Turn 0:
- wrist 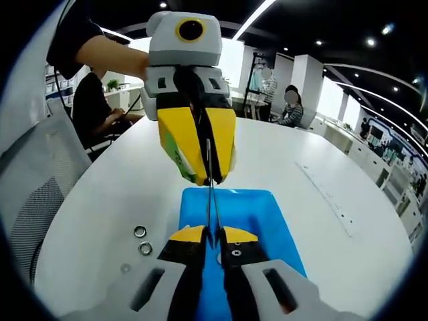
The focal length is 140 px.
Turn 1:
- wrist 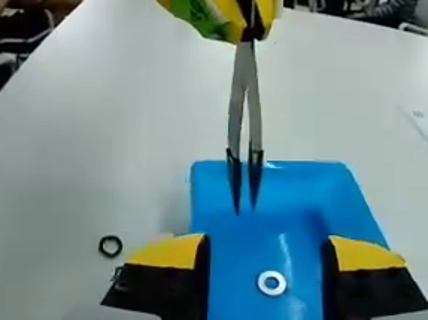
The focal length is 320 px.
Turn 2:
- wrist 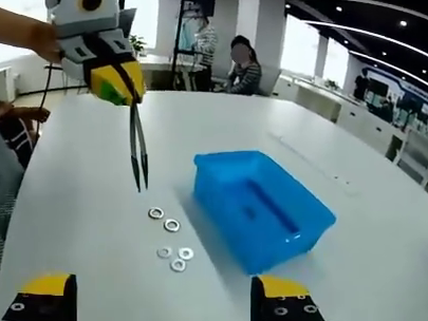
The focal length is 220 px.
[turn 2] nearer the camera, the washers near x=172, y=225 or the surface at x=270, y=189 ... the washers near x=172, y=225
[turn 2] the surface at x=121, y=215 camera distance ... 24.1 cm
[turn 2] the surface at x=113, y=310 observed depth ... 14.0 cm
